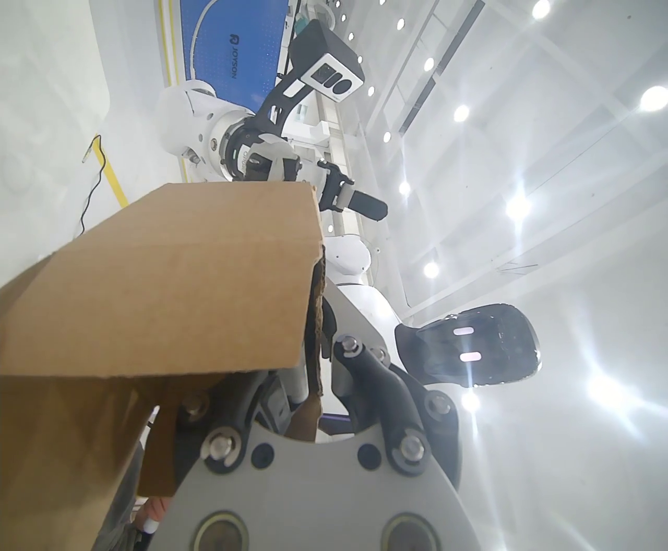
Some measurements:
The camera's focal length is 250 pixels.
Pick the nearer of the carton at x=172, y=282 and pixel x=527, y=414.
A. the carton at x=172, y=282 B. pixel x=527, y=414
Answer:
A.
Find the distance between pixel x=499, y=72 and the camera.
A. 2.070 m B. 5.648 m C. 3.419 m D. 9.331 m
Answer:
C.
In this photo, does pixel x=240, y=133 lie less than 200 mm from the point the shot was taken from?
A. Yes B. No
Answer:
B.
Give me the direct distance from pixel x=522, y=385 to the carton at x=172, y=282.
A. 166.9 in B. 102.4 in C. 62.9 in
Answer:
A.
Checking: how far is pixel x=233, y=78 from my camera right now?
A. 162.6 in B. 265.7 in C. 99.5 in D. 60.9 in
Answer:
C.
